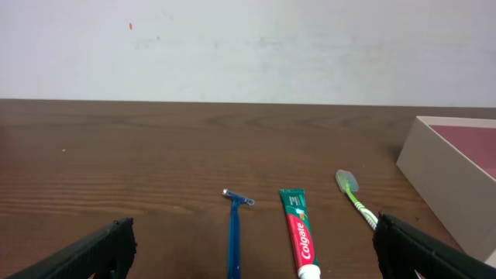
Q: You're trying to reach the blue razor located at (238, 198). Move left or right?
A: Left
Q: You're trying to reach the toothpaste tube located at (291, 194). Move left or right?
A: Right
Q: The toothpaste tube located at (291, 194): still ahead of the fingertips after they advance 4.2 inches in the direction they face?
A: Yes
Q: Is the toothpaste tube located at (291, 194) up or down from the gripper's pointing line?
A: Down
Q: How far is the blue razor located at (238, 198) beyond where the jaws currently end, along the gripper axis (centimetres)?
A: Roughly 19.9 centimetres
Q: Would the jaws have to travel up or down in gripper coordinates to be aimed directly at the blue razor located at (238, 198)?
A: Down
